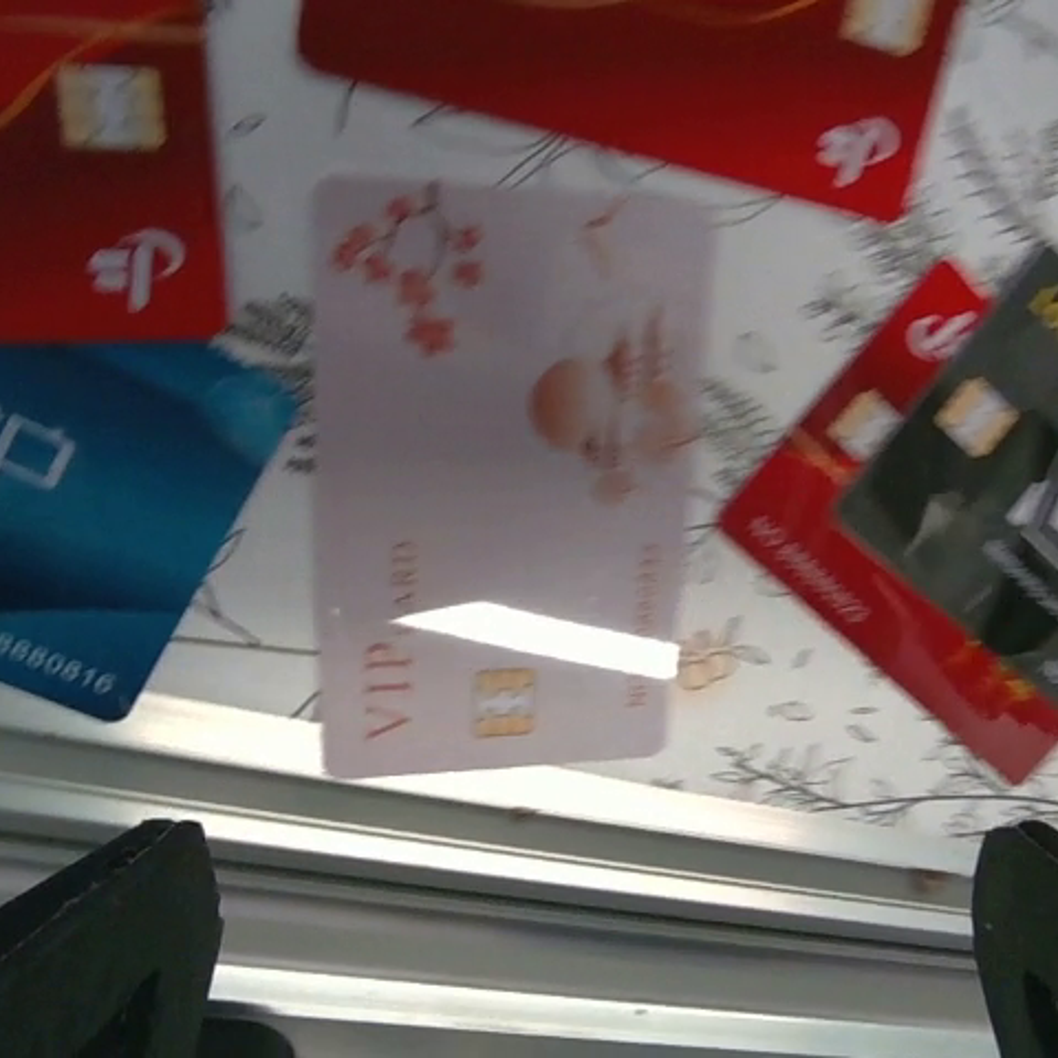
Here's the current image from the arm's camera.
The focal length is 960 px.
Query: With x increasing toward the image's left edge, which of the pale pink card at (510, 298) or the black Vip card at (1054, 501) has the larger x?
Result: the pale pink card
Query: Suppose a caption reads 'the pale pink card at (510, 298) appears on the right side of the black Vip card at (1054, 501)'. Is the caption correct?
Result: no
